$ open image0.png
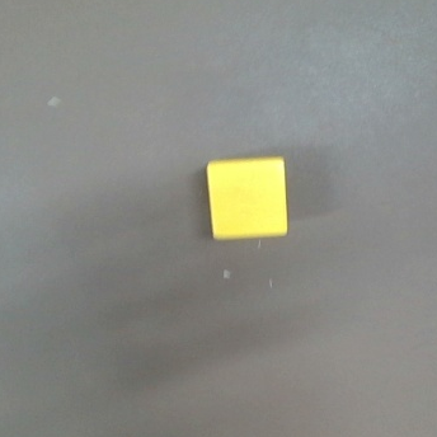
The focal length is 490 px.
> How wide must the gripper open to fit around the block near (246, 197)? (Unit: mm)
Approximately 55 millimeters.
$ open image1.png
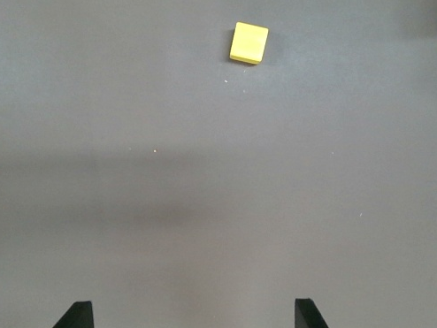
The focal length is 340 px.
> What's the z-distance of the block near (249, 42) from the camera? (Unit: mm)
Approximately 529 millimeters.
